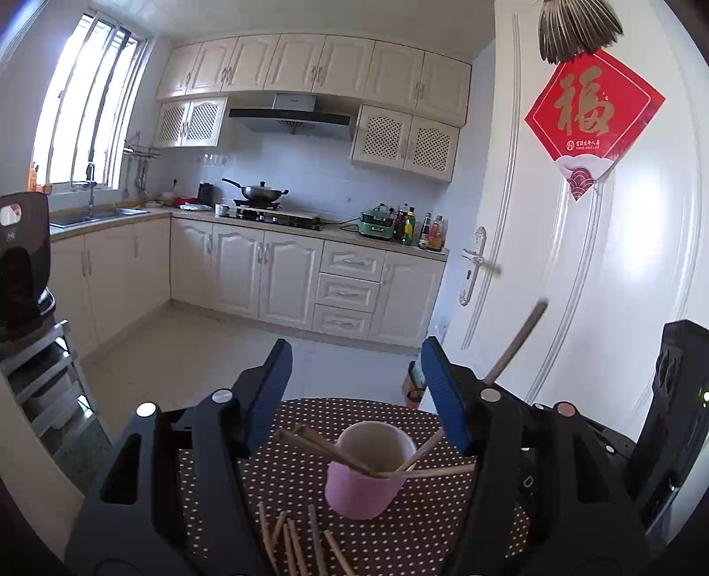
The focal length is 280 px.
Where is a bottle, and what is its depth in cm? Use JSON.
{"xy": [426, 223], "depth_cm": 179.3}
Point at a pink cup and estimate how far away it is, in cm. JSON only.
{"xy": [382, 446], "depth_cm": 23.9}
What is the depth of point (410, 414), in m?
0.415
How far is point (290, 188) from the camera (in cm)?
204.0
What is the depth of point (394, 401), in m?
1.373
